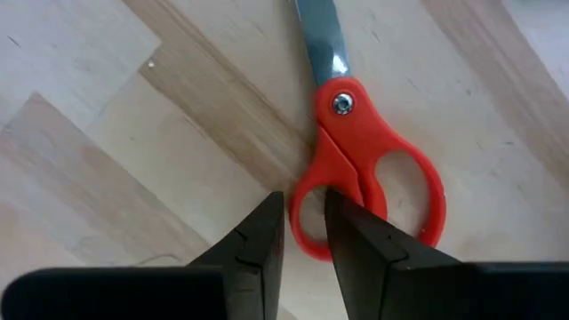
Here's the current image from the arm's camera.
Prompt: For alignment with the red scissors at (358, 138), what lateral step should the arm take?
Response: That's 0.016 m to the right.

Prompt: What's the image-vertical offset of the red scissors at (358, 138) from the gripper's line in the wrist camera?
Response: Just 0.027 m up.

